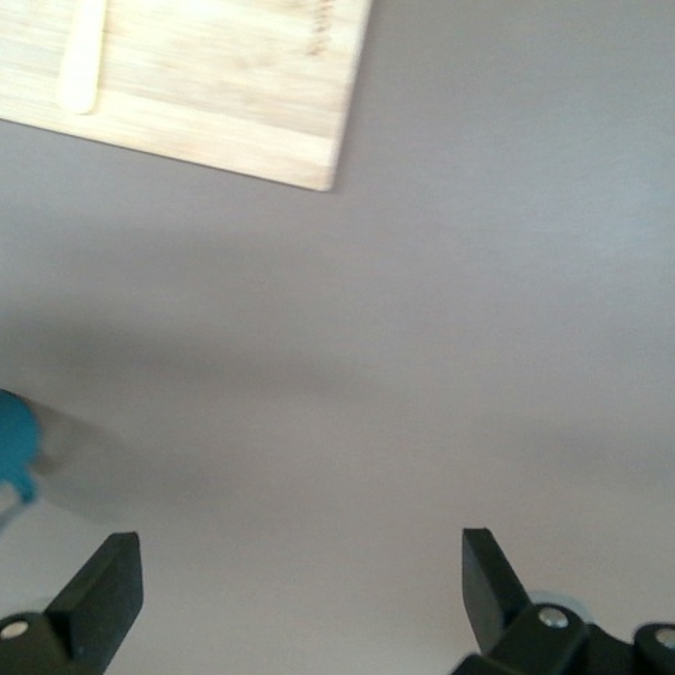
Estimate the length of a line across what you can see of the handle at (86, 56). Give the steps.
Actual size ≈ 2.6 cm
Opposite edges: (65, 53), (100, 58)
Size in pixels = √((100 − 65)² + (58 − 53)²) = 35 px
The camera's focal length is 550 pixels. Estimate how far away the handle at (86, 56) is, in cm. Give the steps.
Distance from the camera = focal length × actual size / size in pixels = 550 × 2.6 / 35 = 40.9 cm
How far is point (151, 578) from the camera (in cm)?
48.6
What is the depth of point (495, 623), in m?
0.12
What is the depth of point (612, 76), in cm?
38.0
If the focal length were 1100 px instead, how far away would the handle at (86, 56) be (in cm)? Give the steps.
Distance from the camera = focal length × actual size / size in pixels = 1100 × 2.6 / 35 = 81.7 cm
